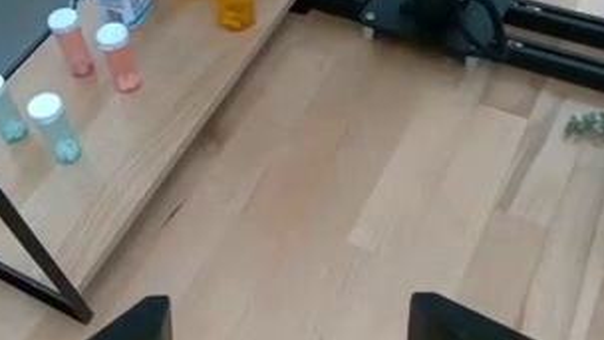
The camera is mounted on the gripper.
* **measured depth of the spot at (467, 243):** 527 millimeters
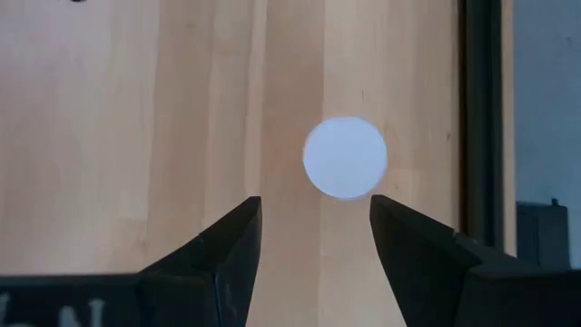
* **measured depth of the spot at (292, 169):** 227 millimeters
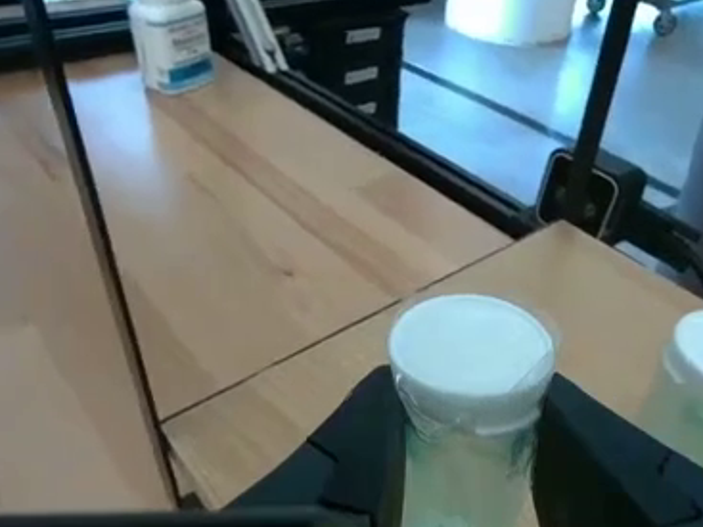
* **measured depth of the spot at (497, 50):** 3244 millimeters
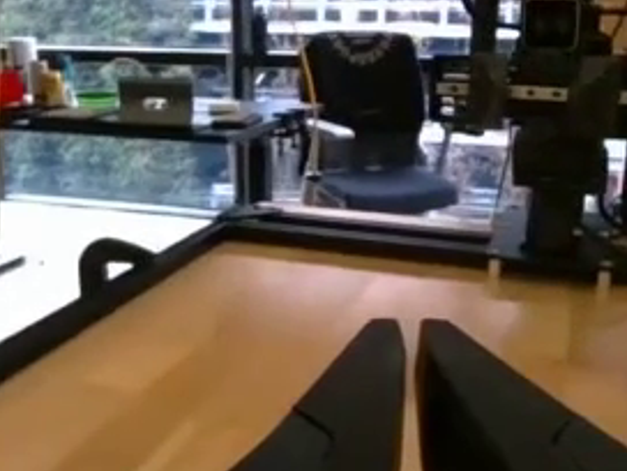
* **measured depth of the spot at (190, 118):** 2109 millimeters
